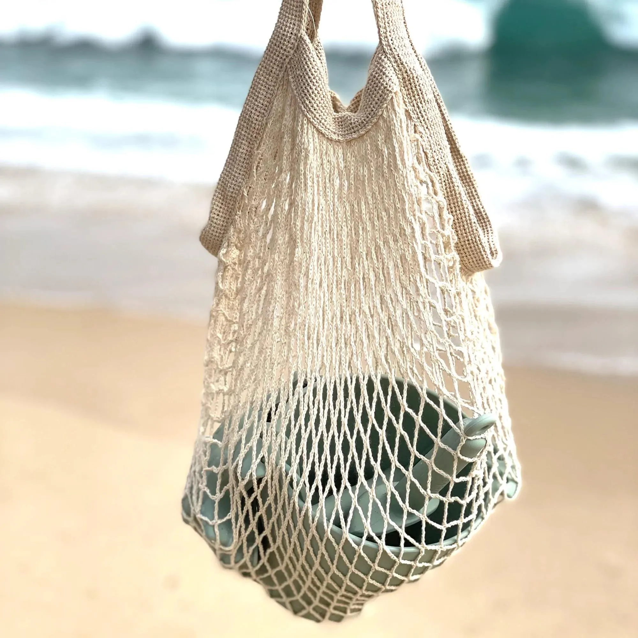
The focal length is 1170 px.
The scene depth at the sage green silicone bucket @ (330, 545) is 64.7 cm.
The straight-line distance between the spot at (325, 141) and the sage green silicone bucket @ (330, 545) is 22.3 cm.
The spot at (255, 292) lies at roughly 67.7 cm from the camera.
The spot at (325, 141) sits 64.1 cm from the camera.
Along the camera's viewing axis, the spot at (286, 142) is 64.9 cm out.
